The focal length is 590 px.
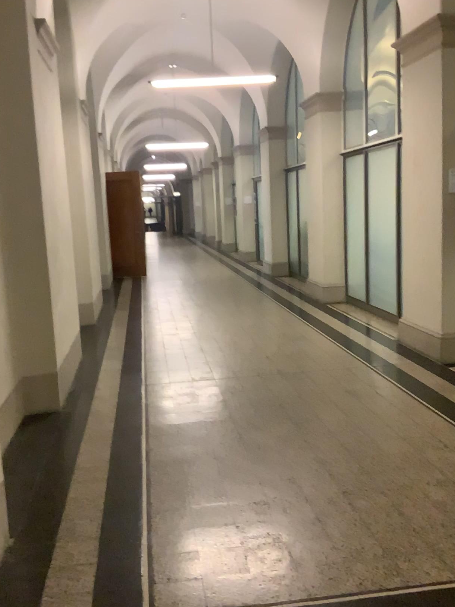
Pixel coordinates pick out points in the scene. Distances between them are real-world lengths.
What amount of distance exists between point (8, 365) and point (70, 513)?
171 centimetres

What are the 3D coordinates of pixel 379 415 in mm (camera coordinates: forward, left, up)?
(4129, -1042, -768)

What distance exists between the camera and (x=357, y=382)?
15.9 ft

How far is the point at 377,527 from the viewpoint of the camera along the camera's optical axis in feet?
9.08

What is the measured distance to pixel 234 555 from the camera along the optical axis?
8.53 feet

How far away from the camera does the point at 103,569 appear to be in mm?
2528

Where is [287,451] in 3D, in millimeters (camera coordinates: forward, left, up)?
(3612, -360, -890)

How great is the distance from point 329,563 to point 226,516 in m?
0.58

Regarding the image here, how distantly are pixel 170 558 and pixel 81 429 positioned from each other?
1727mm

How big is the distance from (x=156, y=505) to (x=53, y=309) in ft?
7.11

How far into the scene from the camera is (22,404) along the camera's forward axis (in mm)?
4465

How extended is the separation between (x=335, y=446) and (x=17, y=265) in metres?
2.63

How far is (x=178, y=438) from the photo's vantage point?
3.88 m

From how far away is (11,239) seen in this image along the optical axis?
4.39 metres

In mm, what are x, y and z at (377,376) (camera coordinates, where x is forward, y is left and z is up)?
(4968, -1235, -604)

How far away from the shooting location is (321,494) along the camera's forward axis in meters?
3.09

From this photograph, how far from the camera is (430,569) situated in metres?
2.46
